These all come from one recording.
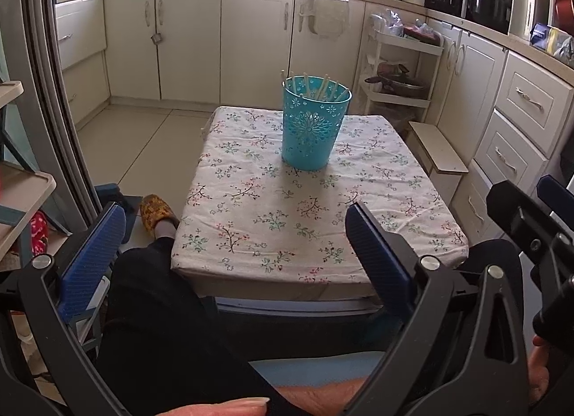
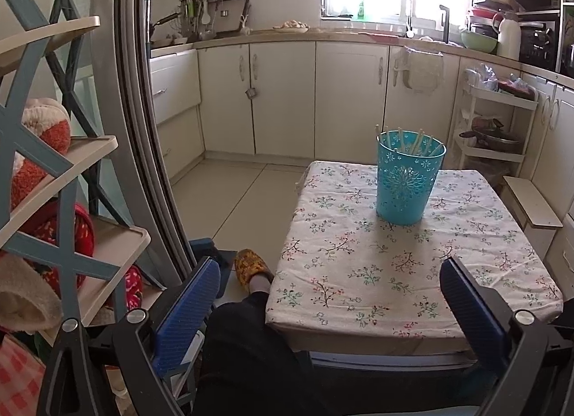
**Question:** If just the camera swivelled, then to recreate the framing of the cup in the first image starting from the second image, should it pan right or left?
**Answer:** Right

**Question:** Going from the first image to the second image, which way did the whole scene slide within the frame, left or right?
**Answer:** Right

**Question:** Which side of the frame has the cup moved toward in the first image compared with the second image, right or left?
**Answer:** Left

